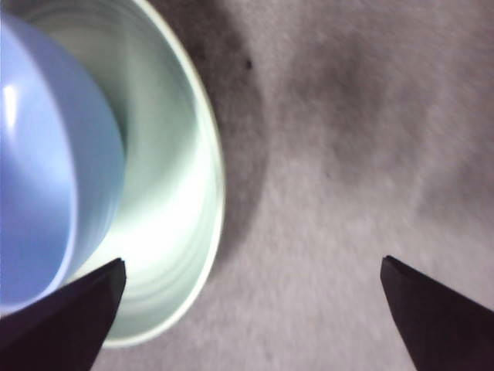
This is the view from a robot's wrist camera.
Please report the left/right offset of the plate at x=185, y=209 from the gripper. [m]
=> left: 0.04 meters
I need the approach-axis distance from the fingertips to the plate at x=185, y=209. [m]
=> 0.07 meters
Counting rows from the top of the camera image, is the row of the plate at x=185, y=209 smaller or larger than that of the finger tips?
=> smaller
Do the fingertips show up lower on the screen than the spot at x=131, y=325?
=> no
